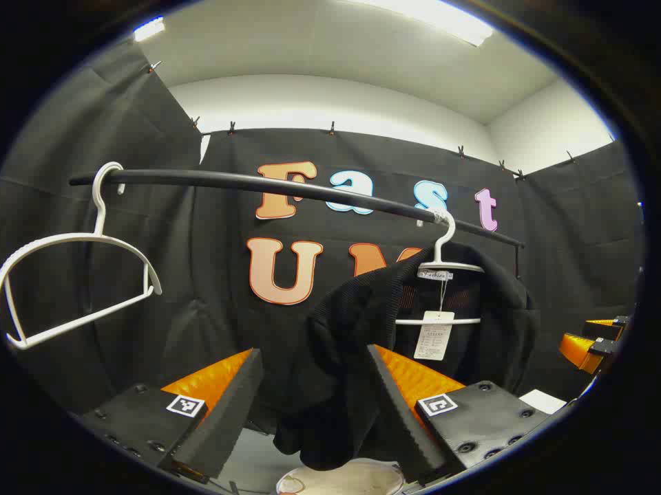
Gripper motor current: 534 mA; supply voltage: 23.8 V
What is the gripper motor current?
The gripper motor current is 534 mA.
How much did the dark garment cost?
The photo doesn't show a readable price, so I can't tell what it cost.
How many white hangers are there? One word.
Two
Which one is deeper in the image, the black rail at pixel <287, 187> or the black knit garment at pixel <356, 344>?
The black knit garment.
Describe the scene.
A dark rail runs across a space lined with black curtains, with an empty hanger on the left and a dark garment hung on the right. Colourful letters decorate the curtain behind it. Black and orange gripper jaws reach in from the bottom.
